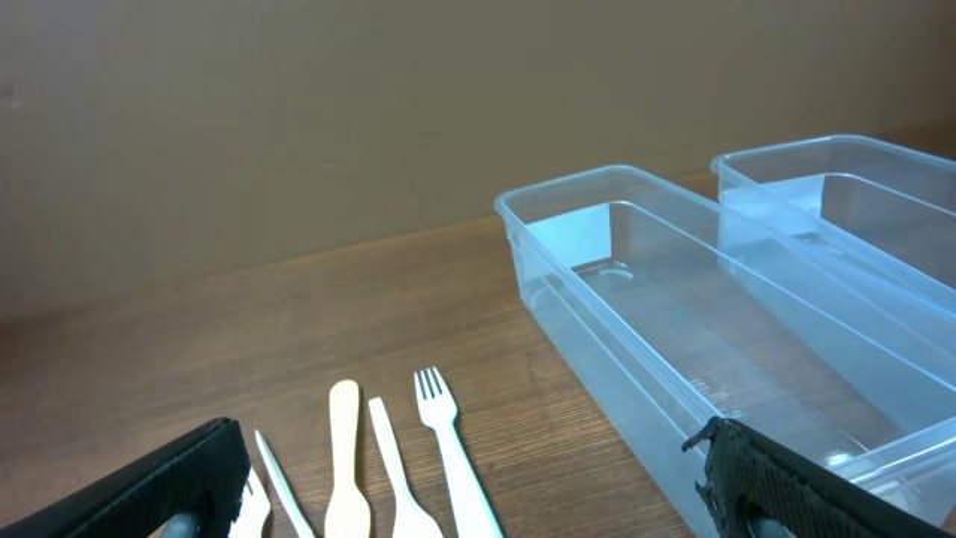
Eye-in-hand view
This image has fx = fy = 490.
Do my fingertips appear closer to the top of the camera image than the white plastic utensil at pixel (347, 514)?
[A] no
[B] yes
[B]
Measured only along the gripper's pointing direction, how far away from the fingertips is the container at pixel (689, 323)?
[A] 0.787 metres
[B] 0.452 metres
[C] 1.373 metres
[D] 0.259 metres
[D]
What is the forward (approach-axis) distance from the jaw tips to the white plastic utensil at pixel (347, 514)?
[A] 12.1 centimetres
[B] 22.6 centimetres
[A]
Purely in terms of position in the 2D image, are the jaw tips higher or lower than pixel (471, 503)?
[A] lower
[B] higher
[B]
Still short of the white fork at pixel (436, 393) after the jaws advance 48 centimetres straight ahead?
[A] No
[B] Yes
[A]
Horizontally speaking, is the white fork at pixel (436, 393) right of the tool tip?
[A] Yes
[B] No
[B]
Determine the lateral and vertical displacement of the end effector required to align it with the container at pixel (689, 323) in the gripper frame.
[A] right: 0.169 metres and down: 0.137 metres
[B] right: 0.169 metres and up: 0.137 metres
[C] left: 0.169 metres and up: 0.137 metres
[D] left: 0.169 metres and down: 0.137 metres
[A]
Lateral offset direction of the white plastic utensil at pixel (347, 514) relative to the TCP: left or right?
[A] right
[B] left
[B]
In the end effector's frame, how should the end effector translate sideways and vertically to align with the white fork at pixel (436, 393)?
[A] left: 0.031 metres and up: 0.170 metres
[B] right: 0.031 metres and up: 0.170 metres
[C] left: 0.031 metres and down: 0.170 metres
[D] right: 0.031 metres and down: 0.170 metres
[C]
